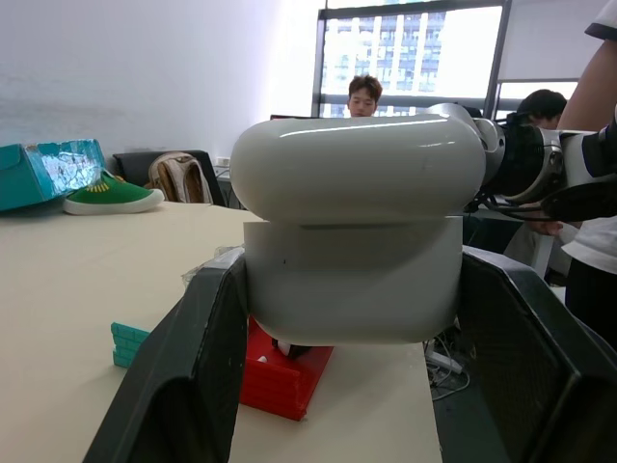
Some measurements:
**Question:** depth check: pixel 105,376 vs pixel 389,215, which is farther
**Answer:** Pixel 105,376.

**Question:** How far into the scene is pixel 143,351, counting from the camera? In mm, please.
**Answer:** About 63 mm.

**Question:** How far back from the lens is pixel 344,340? In mm, please.
**Answer:** About 88 mm.

**Question:** Camera distance of pixel 330,231? In mm, please.
**Answer:** About 84 mm.

**Question:** the depth at pixel 319,238? In mm, please.
**Answer:** About 85 mm.

**Question:** Pixel 43,68 — depth? In mm, please.
**Answer:** About 907 mm.

